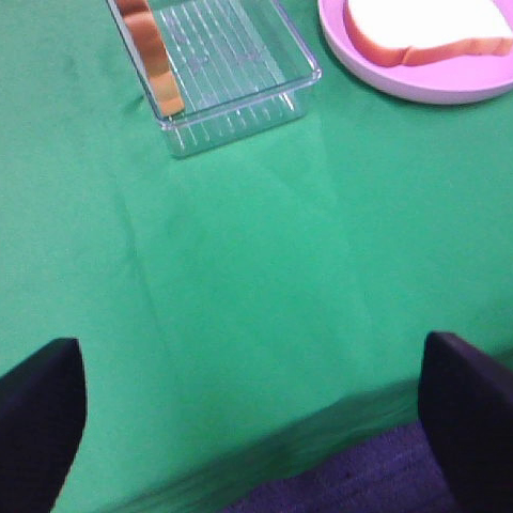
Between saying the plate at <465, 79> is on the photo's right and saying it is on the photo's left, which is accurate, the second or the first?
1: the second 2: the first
2
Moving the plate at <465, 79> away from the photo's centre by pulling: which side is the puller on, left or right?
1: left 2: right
2
